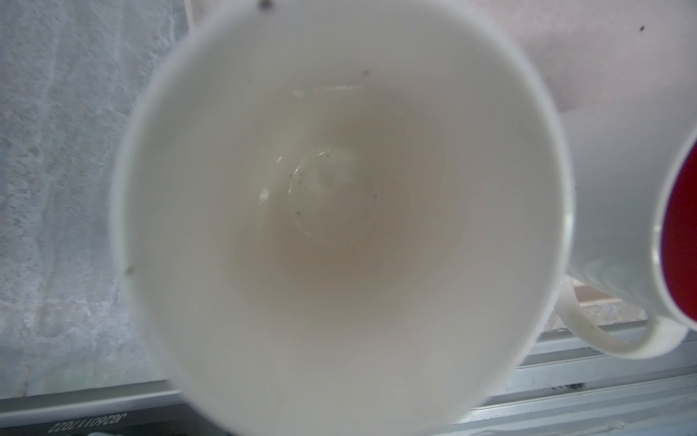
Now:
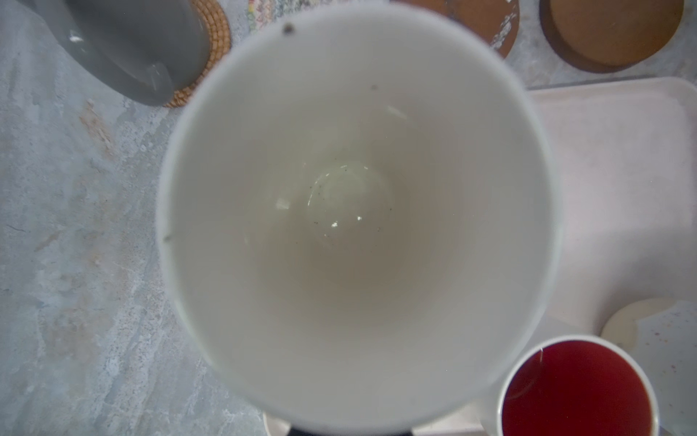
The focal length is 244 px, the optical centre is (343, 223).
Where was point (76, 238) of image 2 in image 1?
out of view
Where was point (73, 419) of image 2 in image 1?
out of view
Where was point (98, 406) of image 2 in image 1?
out of view
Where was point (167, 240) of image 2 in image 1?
moved
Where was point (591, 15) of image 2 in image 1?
out of view
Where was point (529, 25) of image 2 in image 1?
out of view
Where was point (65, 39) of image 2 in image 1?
out of view
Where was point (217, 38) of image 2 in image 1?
out of view
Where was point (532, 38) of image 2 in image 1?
out of view
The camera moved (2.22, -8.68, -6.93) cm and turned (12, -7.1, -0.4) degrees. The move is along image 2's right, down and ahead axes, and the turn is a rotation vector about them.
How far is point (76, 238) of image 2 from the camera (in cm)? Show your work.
Same point in image 1: out of view, so can't triangulate
Depth by eye ≈ 22.7 cm
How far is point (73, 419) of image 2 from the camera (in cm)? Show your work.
Same point in image 1: out of view, so can't triangulate
Depth by eye ≈ 22.7 cm
